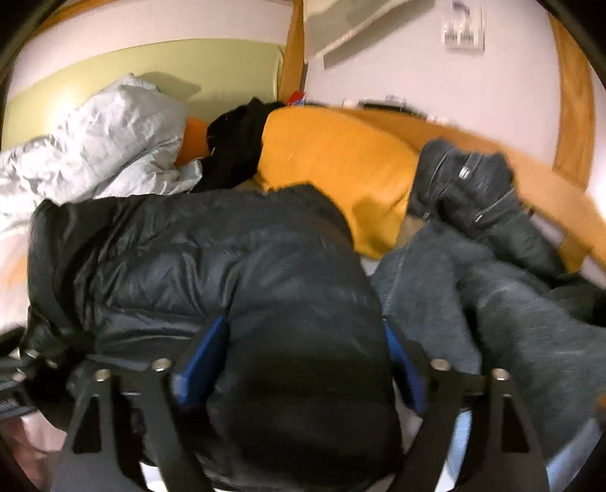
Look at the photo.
What depth does the camera see pixel (x=365, y=183) at? Answer in centimeters. Reply in plain English.
Answer:
Roughly 29.1 cm from the viewpoint.
depth of pixel (x=214, y=323)
Answer in centimeters. Reply in plain English.
Answer:
About 9.8 cm.
In three-dimensional space, how far apart are pixel (x=363, y=365) and pixel (x=372, y=172)? Answer in centimeters. Reply in plain English.
Answer:
Best guess: 26.2 cm.
